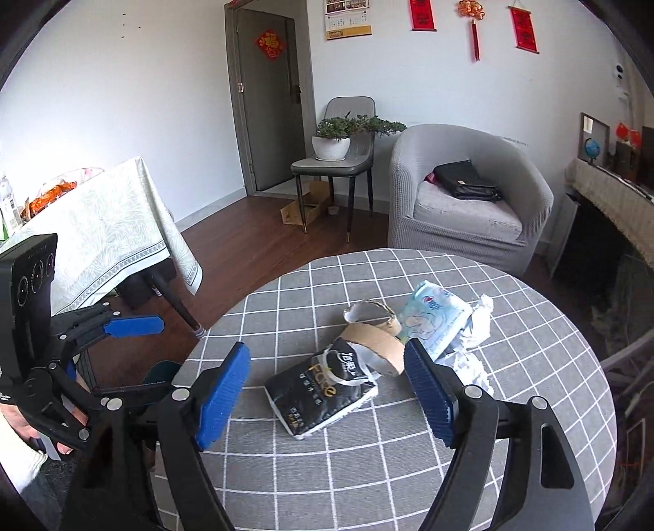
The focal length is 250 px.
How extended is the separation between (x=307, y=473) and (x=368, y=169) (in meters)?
1.44

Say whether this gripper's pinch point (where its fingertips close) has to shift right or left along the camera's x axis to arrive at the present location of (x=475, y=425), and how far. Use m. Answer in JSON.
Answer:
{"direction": "right", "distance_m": 0.043}

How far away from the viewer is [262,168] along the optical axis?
2321mm

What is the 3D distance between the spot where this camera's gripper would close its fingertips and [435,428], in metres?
0.07

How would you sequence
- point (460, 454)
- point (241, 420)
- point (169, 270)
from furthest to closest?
point (169, 270) → point (241, 420) → point (460, 454)

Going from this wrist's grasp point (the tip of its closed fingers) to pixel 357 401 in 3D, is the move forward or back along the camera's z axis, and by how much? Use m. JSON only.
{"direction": "forward", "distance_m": 0.035}

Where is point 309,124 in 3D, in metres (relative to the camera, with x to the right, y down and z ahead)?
(-0.121, -1.103, 1.596)

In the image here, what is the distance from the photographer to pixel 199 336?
856mm

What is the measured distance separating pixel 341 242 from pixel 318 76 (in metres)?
1.20

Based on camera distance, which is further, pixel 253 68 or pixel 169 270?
pixel 253 68

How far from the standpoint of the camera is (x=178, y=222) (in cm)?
179.1

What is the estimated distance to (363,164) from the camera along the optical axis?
1.26 meters

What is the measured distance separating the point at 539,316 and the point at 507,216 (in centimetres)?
81.0

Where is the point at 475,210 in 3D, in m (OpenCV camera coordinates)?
(0.601, -0.263, 0.862)

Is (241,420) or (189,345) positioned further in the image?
(189,345)

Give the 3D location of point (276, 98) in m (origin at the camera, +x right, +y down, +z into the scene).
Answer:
(-0.510, -1.833, 2.092)

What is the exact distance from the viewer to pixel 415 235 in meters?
1.00

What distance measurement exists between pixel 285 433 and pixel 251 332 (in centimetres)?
11.9

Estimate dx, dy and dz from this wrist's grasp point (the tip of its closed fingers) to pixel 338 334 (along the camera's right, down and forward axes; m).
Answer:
(0.011, 0.023, 0.121)

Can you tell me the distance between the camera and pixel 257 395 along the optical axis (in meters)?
0.20

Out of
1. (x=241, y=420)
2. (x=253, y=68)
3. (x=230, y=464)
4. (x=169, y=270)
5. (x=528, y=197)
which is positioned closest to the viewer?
(x=230, y=464)

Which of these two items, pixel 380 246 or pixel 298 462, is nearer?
pixel 298 462

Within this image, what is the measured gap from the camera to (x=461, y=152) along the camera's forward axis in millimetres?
1127

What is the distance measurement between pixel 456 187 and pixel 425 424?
1068 mm

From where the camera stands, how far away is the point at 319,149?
1.30 meters

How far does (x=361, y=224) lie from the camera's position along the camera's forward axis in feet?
5.22

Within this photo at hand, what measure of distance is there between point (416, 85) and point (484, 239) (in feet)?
3.31
